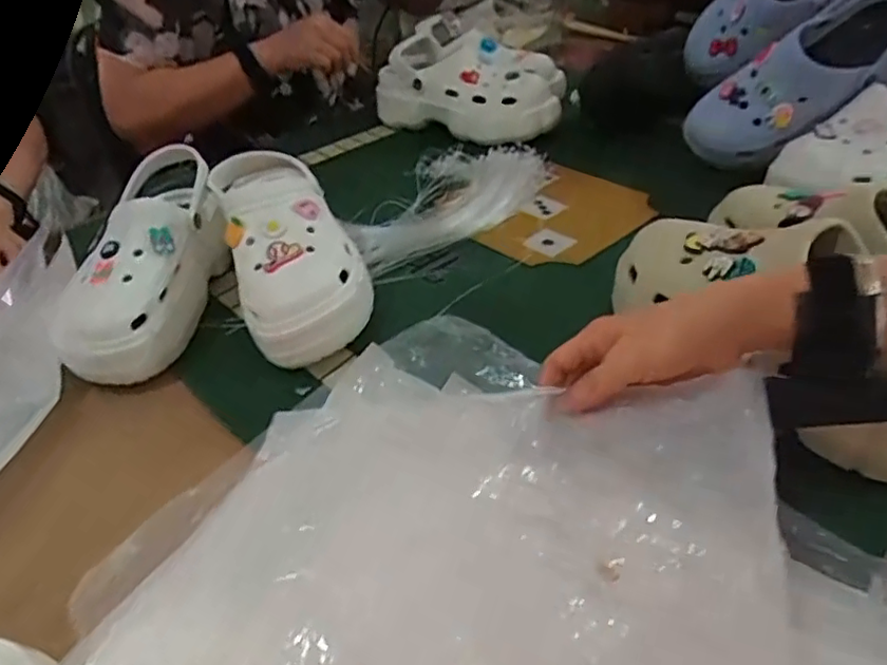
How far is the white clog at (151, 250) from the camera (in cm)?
60.6
